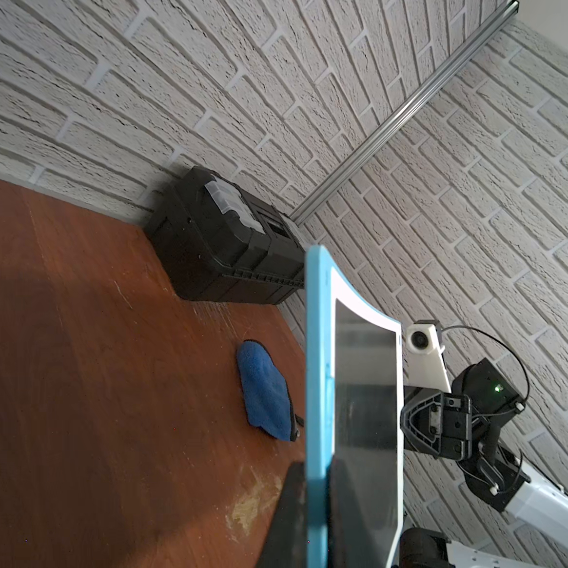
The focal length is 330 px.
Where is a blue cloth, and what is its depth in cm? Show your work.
Position in the image: (264, 388)
Edges: (242, 342), (284, 440)
Span in the image = sqrt((284 - 242)^2 + (440 - 342)^2) = 107 px
Real span: about 18.1 cm
Depth = focal length * real span / span in the image = 330 * 18.1 / 107 = 55.8 cm
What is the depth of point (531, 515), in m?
0.43
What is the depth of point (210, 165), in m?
0.68
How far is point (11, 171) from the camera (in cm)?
49.3
